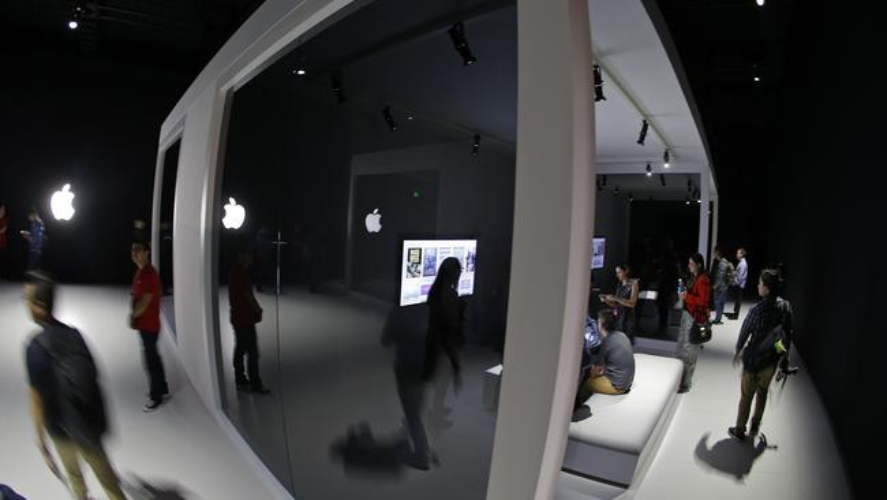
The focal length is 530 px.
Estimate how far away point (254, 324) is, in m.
3.95
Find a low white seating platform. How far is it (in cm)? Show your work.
Location: (625, 424)
Edges: (584, 476), (677, 359)
Size in pixels = sqrt((677 - 584)**2 + (476 - 359)**2) = 149 px
True size ~ 138.0 cm
Depth = focal length * true size / size in pixels = 530 * 138.0 / 149 = 490.9 cm
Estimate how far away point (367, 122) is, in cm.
295.1
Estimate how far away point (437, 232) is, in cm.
254.0
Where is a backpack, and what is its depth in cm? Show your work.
Location: (75, 385)
Edges: (60, 332), (92, 441)
Size in pixels = sqrt((92 - 60)**2 + (441 - 332)**2) = 114 px
True size ~ 44.5 cm
Depth = focal length * true size / size in pixels = 530 * 44.5 / 114 = 206.9 cm
